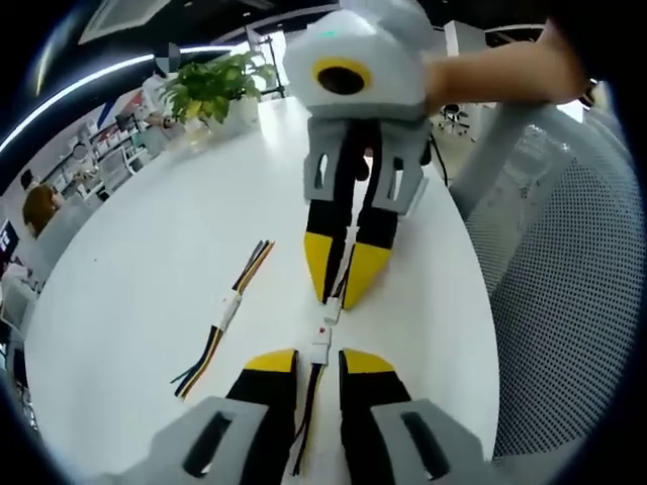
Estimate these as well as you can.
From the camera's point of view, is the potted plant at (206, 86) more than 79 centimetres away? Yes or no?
no
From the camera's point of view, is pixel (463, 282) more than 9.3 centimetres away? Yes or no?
yes
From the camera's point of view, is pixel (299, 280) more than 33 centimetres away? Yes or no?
no
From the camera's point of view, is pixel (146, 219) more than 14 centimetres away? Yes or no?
yes
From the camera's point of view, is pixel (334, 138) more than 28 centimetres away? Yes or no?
no
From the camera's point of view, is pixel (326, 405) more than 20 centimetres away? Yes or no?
no
